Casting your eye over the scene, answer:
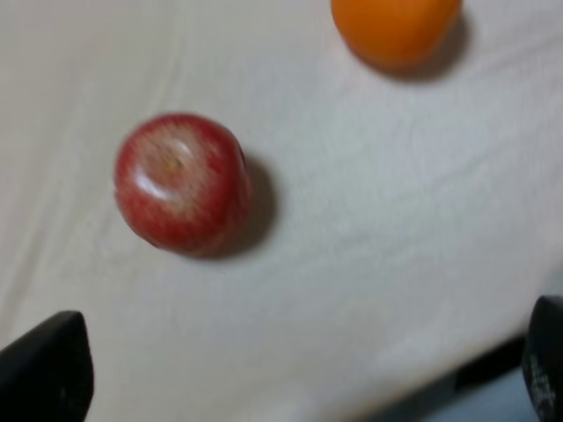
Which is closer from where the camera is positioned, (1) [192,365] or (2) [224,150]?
(2) [224,150]

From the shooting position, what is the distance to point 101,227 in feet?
1.066

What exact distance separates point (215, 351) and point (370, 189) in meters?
0.137

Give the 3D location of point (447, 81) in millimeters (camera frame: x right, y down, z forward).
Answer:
(110, -84, 356)

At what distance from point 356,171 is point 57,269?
0.626ft

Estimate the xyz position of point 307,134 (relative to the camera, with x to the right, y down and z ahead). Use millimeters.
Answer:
(17, -47, 343)

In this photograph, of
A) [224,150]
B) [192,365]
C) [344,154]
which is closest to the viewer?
[224,150]

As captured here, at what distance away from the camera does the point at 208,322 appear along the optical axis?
1.036 ft

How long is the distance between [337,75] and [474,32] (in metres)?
0.099

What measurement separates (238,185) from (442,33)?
153 mm

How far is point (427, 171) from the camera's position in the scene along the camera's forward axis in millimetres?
343

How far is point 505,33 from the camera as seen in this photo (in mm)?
365

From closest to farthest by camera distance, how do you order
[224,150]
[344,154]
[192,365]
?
[224,150]
[192,365]
[344,154]

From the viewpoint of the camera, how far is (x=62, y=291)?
1.037 feet

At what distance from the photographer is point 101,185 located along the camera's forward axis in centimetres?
33.0

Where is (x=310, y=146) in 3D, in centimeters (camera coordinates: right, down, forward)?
(1.9, -4.0, 34.2)

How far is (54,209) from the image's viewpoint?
0.326m

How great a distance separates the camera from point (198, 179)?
26.3 centimetres

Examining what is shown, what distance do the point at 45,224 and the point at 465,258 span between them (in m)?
0.257

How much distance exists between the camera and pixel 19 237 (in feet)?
1.055

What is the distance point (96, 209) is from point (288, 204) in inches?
4.60

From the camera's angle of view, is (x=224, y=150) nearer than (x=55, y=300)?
Yes
